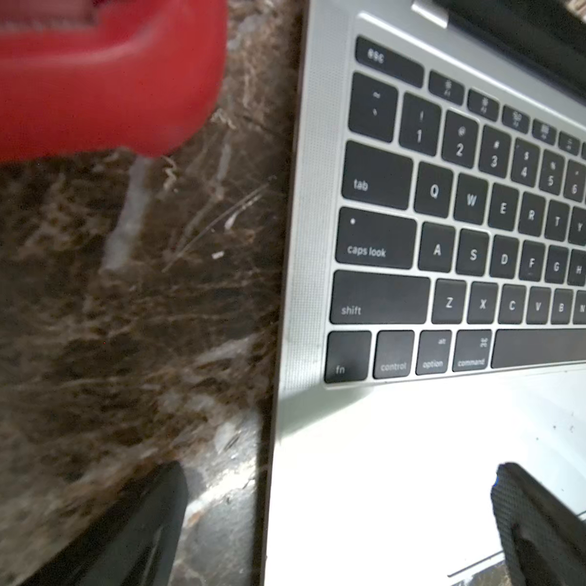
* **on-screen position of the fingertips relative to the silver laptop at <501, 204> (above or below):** below
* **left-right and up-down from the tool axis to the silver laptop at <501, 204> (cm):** right: 6.7 and up: 5.8
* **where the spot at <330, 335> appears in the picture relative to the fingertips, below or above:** above
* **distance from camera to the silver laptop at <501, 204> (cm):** 13.2
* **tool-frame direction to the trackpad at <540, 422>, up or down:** down
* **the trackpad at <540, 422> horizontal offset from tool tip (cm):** right: 10.5
